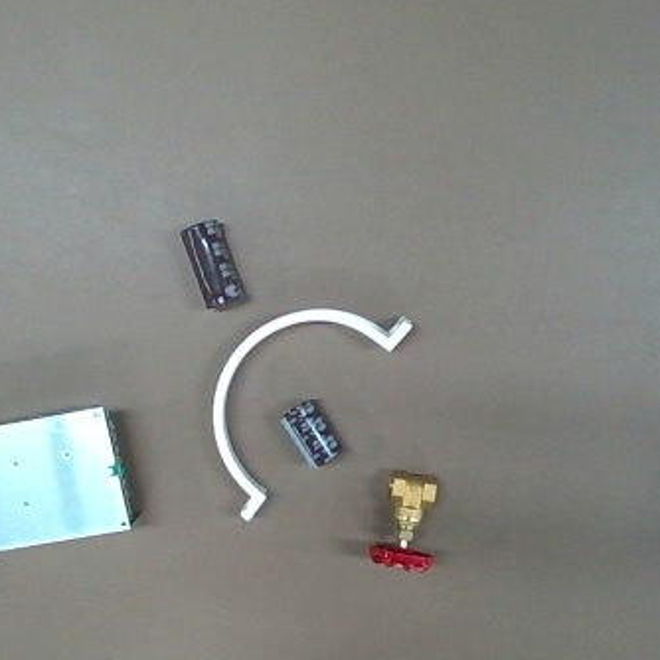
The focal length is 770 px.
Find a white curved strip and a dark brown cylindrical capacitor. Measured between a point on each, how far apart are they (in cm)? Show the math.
White curved strip: at (317, 315), depth: about 58.0 cm
Dark brown cylindrical capacitor: at (208, 249), depth: about 56.7 cm
Offset in the image plane: about 9.4 cm
Depth offset = 58.0 - 56.7 = 1.3 cm
Straight-line distance = sqrt(offset in the image plane^2 + depth offset^2) = sqrt(9.4^2 + 1.3^2) = 9.5 cm
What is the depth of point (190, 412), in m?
0.615
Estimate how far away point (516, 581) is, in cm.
62.7
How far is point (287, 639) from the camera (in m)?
0.647
